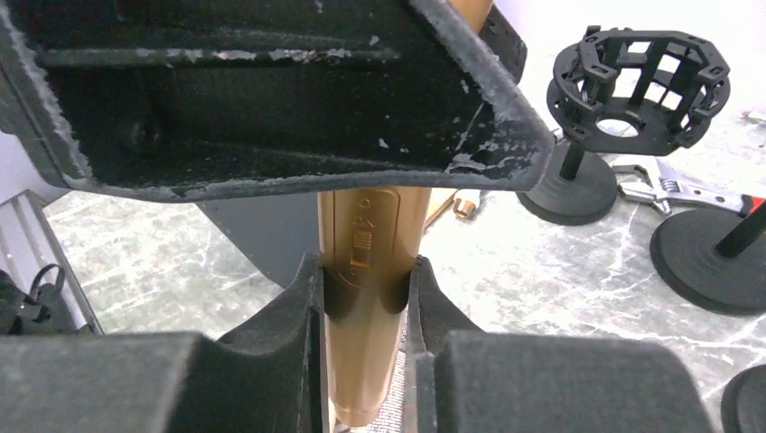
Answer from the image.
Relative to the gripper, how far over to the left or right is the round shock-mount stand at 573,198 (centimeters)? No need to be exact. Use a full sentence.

The lateral move that lines the hand up with the round shock-mount stand at 573,198 is 20cm to the right.

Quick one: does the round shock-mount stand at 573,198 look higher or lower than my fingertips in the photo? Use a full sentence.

In the photo, the round shock-mount stand at 573,198 appears higher than the fingertips.

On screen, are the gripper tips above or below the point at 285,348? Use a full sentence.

The gripper tips appear above the point at 285,348 in the photo.

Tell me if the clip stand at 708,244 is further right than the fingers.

yes

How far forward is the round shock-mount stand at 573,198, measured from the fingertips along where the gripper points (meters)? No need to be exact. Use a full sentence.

To be level with the round shock-mount stand at 573,198, the gripper must still advance 0.20m.

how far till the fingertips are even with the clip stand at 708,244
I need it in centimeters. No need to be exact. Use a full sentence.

Measured along the approach axis, the fingertips are short of the clip stand at 708,244 by 14cm.

